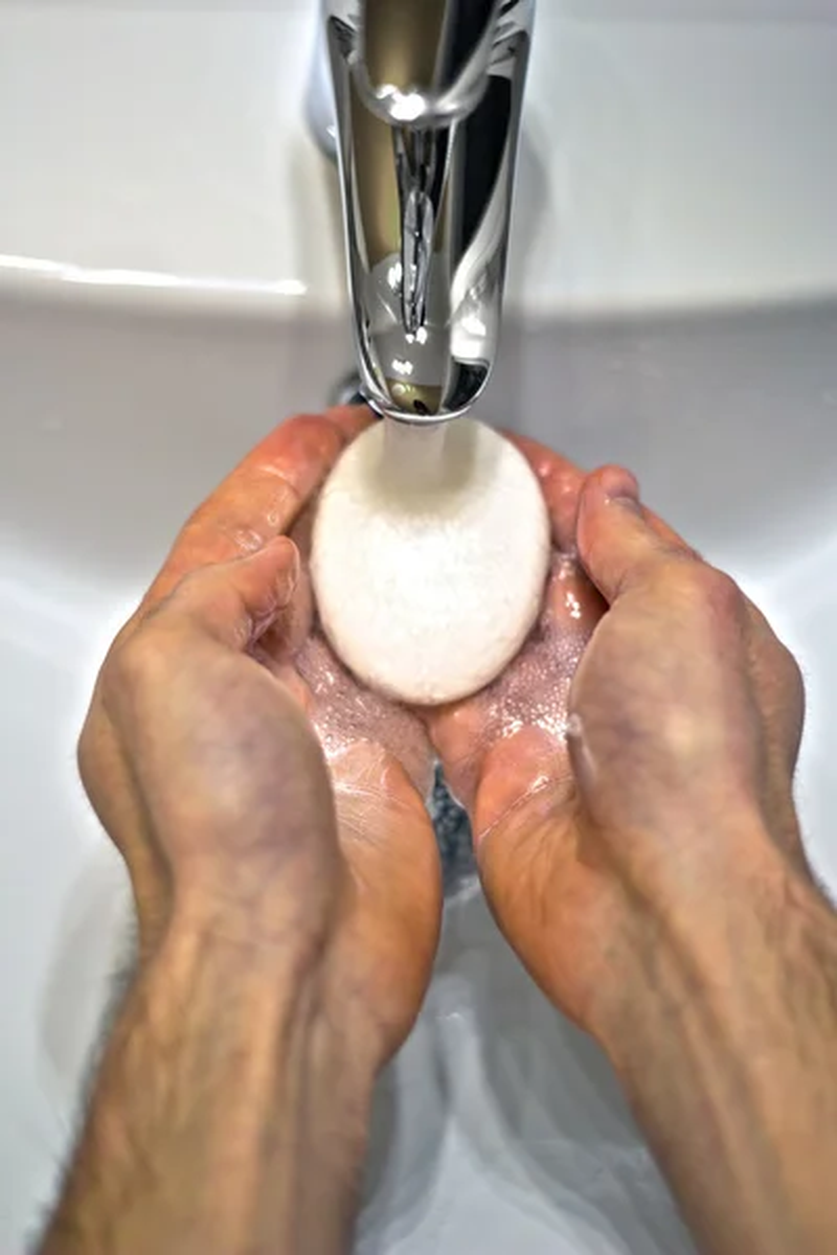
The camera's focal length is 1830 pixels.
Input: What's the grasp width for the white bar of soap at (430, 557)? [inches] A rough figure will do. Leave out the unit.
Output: 3
